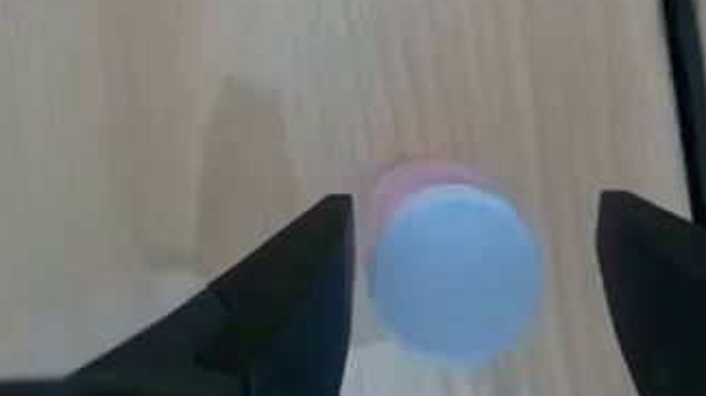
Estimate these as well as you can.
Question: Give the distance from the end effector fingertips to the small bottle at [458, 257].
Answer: ~0.9 cm.

